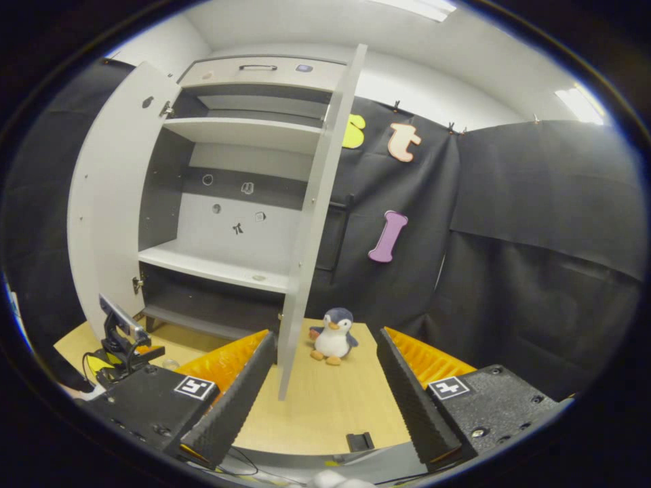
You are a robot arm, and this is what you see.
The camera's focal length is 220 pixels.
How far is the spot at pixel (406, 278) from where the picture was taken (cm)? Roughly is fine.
I'd say 116 centimetres.

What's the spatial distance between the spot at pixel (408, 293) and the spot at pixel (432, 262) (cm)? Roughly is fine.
approx 25 centimetres

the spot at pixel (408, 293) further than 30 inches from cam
Yep

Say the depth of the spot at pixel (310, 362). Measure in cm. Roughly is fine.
Somewhere near 72 centimetres.

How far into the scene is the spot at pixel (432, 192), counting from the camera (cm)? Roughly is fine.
Roughly 109 centimetres.

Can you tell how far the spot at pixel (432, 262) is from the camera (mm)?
Looks like 1145 millimetres.

